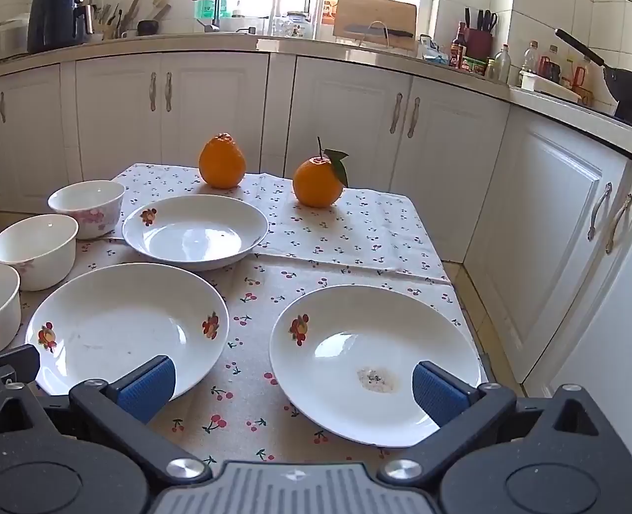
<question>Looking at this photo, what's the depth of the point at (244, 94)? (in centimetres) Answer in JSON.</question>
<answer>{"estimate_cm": 114.5}</answer>
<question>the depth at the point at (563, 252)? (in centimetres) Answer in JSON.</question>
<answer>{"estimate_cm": 80.7}</answer>
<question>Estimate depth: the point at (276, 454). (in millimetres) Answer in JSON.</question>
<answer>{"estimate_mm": 233}</answer>
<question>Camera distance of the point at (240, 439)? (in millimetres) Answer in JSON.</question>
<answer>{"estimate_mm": 239}</answer>
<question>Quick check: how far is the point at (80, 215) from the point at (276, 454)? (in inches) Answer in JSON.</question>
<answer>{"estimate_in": 14.1}</answer>
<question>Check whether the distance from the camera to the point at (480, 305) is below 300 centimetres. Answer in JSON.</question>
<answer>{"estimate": true}</answer>
